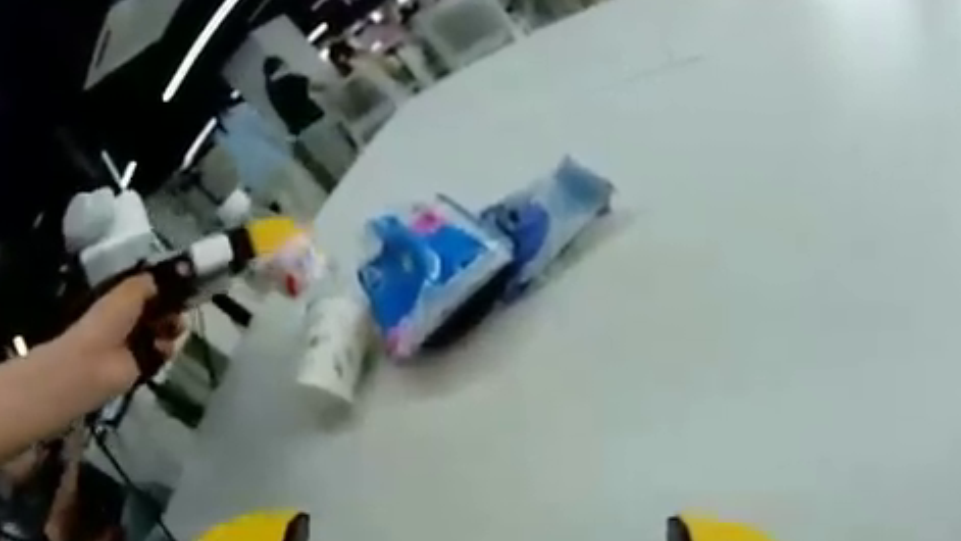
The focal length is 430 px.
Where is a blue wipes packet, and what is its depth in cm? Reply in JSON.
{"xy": [437, 254], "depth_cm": 29.6}
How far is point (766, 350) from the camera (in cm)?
17.4
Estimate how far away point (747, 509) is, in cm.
13.8
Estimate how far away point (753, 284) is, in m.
0.199
